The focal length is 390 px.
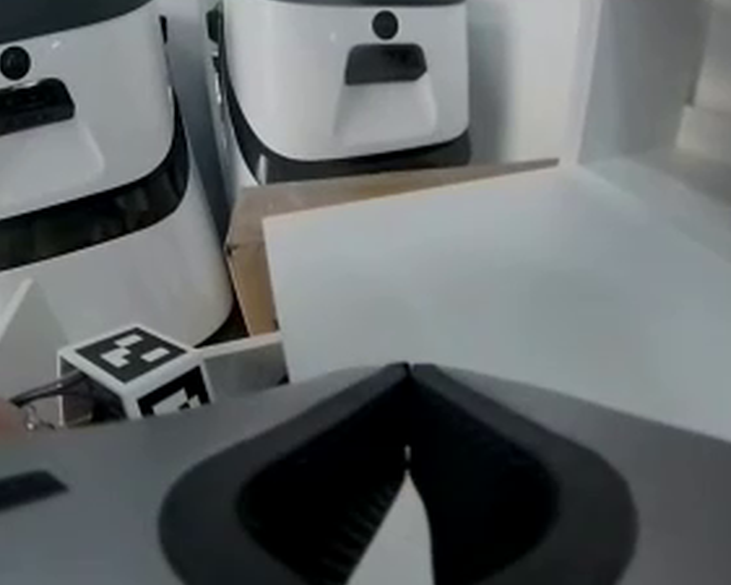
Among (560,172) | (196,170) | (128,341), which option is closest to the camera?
(128,341)

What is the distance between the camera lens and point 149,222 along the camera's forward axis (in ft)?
2.445

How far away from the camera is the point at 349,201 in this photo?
0.549 meters

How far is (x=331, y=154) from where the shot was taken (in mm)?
712

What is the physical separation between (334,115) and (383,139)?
0.373 feet

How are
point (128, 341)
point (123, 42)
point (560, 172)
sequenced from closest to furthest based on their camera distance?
point (128, 341)
point (560, 172)
point (123, 42)

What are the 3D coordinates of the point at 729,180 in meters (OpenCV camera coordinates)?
(0.453, -0.108, 0.354)

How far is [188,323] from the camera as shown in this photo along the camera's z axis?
924 millimetres

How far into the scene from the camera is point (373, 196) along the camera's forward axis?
0.556m

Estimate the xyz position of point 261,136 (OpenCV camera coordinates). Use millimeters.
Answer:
(-210, -293, 715)

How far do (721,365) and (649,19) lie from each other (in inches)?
15.30

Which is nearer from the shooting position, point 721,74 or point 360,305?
point 360,305

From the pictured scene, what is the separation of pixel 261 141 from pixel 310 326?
570 millimetres

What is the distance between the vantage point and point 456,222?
352 millimetres

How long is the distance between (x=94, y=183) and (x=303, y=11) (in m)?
0.493

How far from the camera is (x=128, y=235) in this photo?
0.729 m

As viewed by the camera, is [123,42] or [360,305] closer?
[360,305]

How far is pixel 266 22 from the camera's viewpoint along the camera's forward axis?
1.905 feet

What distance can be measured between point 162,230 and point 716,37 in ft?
3.373

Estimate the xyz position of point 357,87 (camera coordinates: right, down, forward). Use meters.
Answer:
(-0.022, -0.378, 0.661)

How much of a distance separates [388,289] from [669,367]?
197 millimetres

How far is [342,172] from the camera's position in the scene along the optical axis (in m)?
0.744

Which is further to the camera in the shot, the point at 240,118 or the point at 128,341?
the point at 240,118
